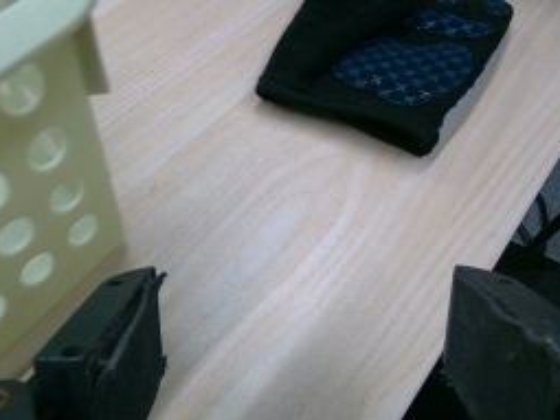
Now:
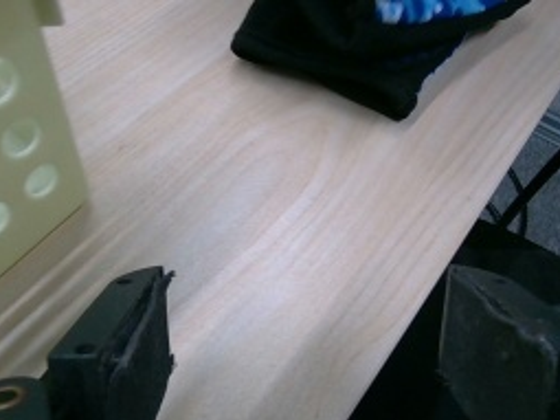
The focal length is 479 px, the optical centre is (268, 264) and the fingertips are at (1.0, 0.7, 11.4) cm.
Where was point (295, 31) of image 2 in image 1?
[318, 73]
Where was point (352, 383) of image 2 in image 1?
out of view
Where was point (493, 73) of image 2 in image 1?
[513, 107]
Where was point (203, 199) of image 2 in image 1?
[233, 239]
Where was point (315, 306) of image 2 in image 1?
[343, 345]
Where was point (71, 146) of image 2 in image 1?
[110, 195]
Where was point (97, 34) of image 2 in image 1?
[130, 75]
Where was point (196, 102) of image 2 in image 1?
[224, 142]
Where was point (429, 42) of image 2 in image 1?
[447, 77]
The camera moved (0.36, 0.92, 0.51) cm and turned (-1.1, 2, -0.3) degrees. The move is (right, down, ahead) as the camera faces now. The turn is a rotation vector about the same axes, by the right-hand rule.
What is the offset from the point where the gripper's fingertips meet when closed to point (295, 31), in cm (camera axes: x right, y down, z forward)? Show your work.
Match in image 1: (318, 73)
Lens distortion: small
Corrected for the turn = (318, 73) rotated by (1.1, -2, 0.3) degrees = (303, 63)
Shift in y = 63 - 31 = 32 px
Pixels from centre = 63 - 264 = -201 px
Depth = (focal length * move down - pixels from centre * move ahead) / shift = (479 * 0.92 - (-201) * 0.51) / 32 = (440.68 - (-102.51)) / 32 = 543.19 / 32 = 17.0 cm
Right of the camera = (x - centre x) * depth / focal length = (295 - 268) * 17.0 / 479 = 1.0 cm
Down from the camera = (y - centre y) * depth / focal length = (31 - 264) * 17.0 / 479 = -8.3 cm
Offset = (right, down, depth) - fingertips = (1.0, -8.3, 17.0) - (1.0, 0.7, 11.4) = (0.0, -9.0, 5.6) cm
Between the fingers? no
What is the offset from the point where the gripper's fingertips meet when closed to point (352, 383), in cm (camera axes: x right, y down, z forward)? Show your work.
Match in image 1: out of view, so can't triangulate
Estimated depth: about 12.4 cm
Right of the camera = (x - centre x) * depth / focal length = (352 - 268) * 12.4 / 479 = 2.2 cm
Down from the camera = (y - centre y) * depth / focal length = (383 - 264) * 12.4 / 479 = 3.1 cm
Offset = (right, down, depth) - fingertips = (2.2, 3.1, 12.4) - (1.0, 0.7, 11.4) = (1.2, 2.4, 1.0) cm
Between the fingers? no
